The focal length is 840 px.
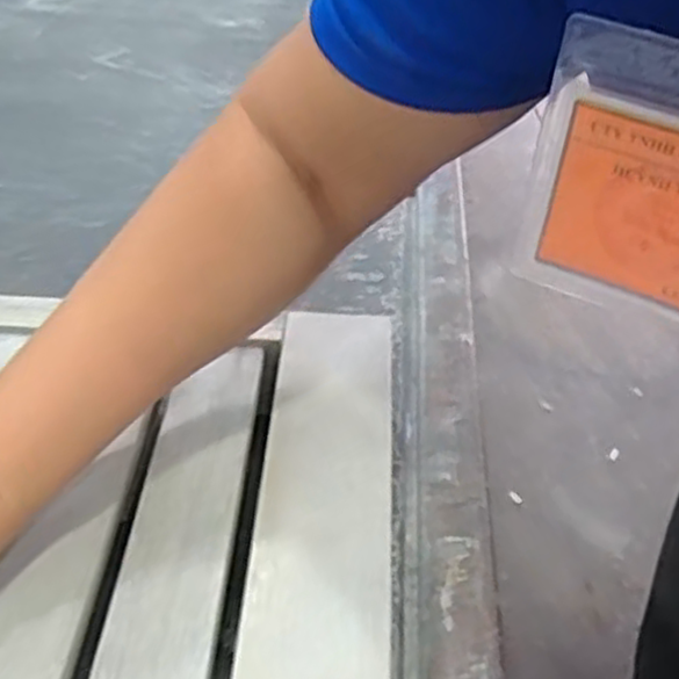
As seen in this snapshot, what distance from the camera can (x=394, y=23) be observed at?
315 millimetres

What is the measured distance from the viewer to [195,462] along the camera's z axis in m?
0.457

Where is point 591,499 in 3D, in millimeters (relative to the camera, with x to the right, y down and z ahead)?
(467, 298, 1505)

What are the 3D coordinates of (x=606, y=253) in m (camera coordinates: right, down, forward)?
(0.084, -0.027, 0.261)

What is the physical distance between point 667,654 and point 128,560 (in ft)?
1.570

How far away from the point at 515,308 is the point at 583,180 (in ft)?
5.295

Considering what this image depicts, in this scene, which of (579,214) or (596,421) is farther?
(596,421)

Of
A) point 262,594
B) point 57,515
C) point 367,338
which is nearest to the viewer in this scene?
point 262,594

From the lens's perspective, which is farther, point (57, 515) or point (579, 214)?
point (57, 515)

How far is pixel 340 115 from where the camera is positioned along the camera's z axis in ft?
1.301

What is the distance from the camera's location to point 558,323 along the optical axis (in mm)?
1803

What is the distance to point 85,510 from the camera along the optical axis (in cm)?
42.5

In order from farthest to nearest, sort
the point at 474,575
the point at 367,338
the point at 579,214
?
the point at 367,338
the point at 474,575
the point at 579,214

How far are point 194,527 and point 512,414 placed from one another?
132.8 centimetres

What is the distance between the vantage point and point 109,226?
751 mm

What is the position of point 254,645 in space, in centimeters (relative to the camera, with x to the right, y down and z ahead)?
(-3.7, 13.4, 35.8)

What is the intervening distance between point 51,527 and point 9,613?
48 millimetres

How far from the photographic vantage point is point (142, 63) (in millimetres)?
1026

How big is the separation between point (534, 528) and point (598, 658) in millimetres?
271

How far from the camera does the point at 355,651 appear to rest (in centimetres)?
36.1

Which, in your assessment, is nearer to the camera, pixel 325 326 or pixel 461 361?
pixel 325 326

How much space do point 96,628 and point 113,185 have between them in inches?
20.22

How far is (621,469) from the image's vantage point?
5.070ft
